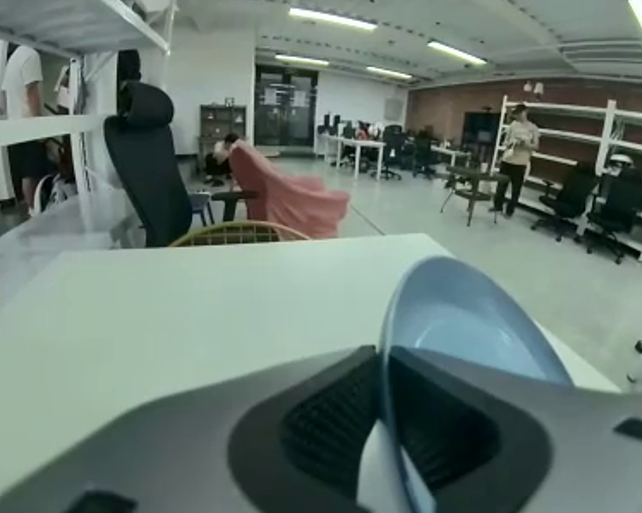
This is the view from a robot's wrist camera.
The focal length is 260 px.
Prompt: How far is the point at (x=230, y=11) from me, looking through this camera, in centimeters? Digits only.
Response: 301

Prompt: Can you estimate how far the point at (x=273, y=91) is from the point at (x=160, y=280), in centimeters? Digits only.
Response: 600

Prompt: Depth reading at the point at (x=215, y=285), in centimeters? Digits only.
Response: 41

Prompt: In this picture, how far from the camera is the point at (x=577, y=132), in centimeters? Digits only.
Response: 256

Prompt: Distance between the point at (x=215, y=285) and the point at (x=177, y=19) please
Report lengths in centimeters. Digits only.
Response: 525

